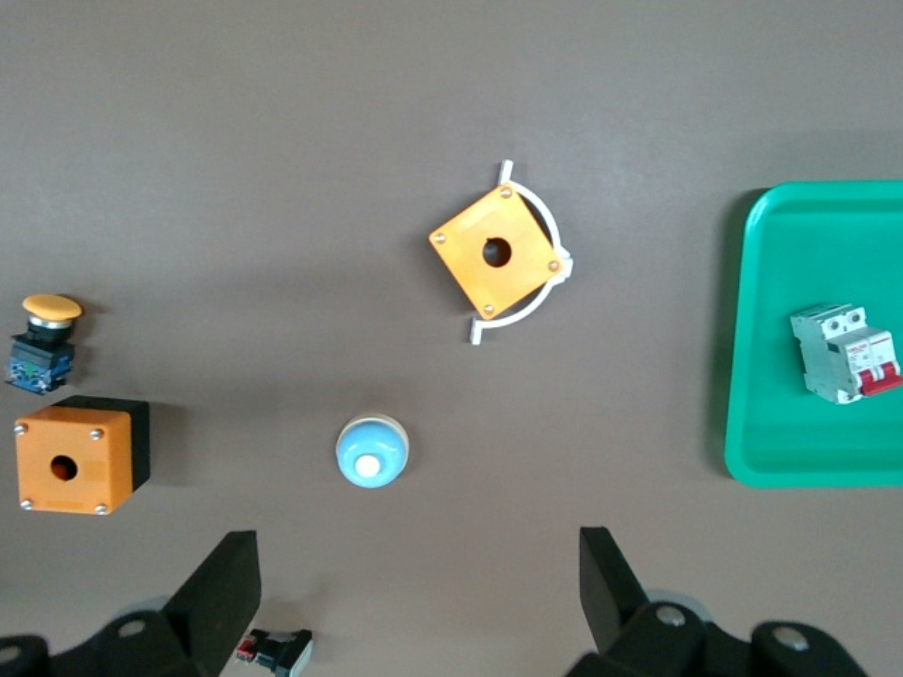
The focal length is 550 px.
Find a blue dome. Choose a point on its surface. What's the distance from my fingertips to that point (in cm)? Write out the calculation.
Where the fingertips would meet: at (418, 539), depth ≈ 16.4 cm
Blue dome: at (374, 449), depth ≈ 46.2 cm
Ahead = object depth - fingertip depth = 46.2 - 16.4 = 29.8 cm
Right of the fingertips ≈ -5.7 cm
Down from the fingertips ≈ 3.2 cm
Straight-line distance = √(ahead² + right² + down²) = √(29.8² + (-5.7)² + 3.2²) = 30.5 cm
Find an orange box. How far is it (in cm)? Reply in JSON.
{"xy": [494, 254], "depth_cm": 41.4}
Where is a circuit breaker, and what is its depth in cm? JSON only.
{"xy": [845, 354], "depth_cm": 42.3}
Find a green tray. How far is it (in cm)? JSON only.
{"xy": [769, 452], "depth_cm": 50.0}
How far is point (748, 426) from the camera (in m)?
0.50
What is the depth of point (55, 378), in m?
0.47
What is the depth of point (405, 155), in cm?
44.9
